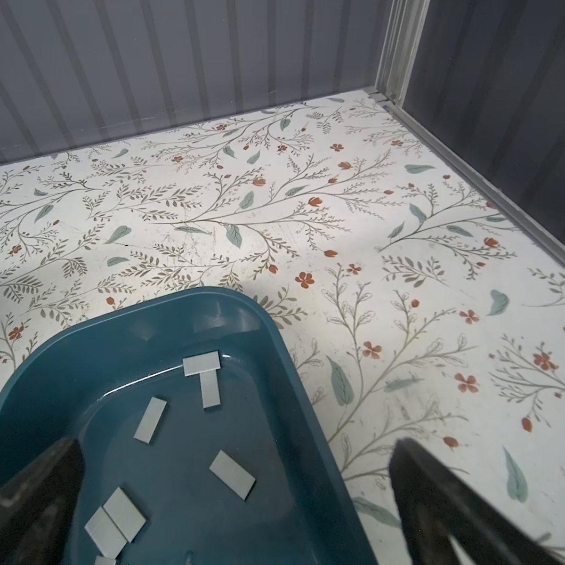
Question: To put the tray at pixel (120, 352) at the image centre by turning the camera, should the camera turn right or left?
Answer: Left

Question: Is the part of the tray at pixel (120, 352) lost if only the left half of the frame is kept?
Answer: No

